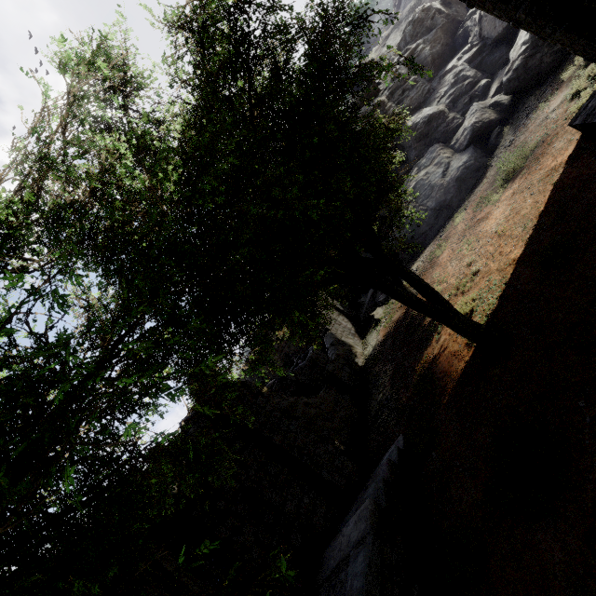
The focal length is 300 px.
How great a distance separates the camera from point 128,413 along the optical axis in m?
3.88

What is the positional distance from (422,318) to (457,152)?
11829mm

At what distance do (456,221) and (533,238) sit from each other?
769 centimetres

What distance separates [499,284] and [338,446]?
25.1 ft

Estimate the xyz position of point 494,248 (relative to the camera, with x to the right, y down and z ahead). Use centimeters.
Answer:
(697, -176, 1054)

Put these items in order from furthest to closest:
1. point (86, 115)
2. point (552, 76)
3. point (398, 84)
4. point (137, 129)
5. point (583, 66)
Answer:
point (398, 84) > point (552, 76) > point (583, 66) > point (137, 129) > point (86, 115)

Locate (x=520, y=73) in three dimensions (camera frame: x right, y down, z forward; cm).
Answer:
(1111, -1125, 1491)

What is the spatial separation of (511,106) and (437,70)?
8054 millimetres

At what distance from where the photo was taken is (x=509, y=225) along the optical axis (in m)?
10.4

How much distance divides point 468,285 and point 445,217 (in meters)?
9.31

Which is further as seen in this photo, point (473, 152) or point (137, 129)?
point (473, 152)

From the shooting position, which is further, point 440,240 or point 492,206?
point 440,240

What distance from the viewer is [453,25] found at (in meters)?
22.0

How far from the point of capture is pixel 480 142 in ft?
57.1

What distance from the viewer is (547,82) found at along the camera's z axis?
563 inches

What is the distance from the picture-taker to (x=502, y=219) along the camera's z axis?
36.9 ft

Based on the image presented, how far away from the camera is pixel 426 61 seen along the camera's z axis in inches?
846

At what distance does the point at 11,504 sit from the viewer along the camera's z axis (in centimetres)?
124

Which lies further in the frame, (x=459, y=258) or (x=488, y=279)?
(x=459, y=258)

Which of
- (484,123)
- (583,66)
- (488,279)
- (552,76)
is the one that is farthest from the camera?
(484,123)

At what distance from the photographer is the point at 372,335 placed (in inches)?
750

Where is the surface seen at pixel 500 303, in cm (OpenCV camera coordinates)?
(571, 14, 841)

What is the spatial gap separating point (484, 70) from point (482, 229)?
15.0 m
